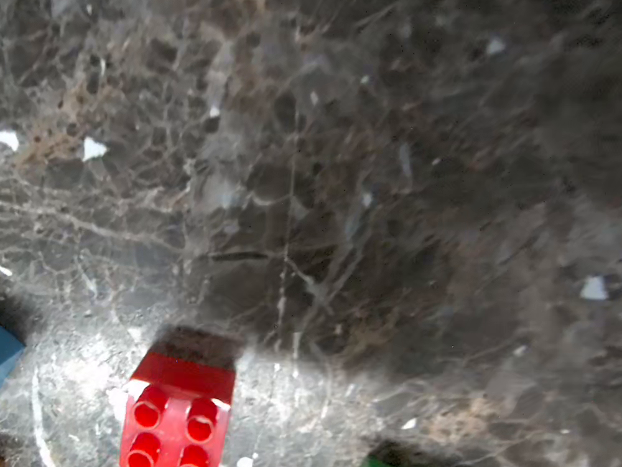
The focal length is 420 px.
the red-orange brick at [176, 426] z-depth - 12 centimeters.
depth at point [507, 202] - 14 centimeters.
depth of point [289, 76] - 13 centimeters.
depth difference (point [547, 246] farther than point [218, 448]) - 2 centimeters.
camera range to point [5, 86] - 12 centimeters.
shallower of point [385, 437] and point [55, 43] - Point [55, 43].
